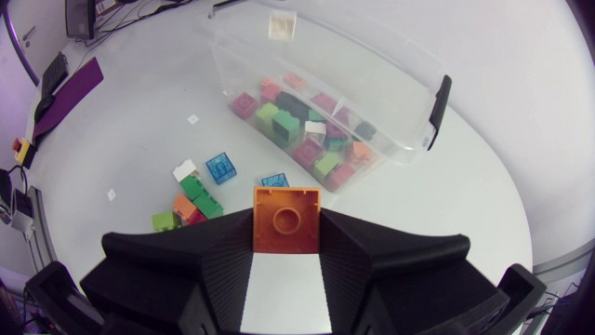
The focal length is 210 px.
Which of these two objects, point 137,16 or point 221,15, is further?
point 137,16

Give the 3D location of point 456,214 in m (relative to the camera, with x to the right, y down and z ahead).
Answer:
(0.307, 0.106, 0.287)

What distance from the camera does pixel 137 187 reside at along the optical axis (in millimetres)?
268

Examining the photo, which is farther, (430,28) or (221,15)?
(430,28)

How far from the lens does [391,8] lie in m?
0.38

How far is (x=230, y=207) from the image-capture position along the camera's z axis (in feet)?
0.89

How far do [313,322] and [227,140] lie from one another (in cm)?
29.2

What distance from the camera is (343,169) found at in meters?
0.22

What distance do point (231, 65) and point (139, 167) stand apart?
0.22 m

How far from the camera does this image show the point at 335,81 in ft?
1.09

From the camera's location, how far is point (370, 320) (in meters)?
0.04

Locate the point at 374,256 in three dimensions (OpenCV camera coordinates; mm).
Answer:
(21, 25, 45)

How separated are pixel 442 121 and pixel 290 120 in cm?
39.8

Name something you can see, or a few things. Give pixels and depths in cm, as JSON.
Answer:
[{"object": "orange brick", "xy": [285, 213], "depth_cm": 10.0}]

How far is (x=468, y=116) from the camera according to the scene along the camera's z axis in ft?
1.36

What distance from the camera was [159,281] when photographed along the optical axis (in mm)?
38

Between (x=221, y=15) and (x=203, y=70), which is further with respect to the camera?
(x=203, y=70)

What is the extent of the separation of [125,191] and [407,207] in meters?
0.45
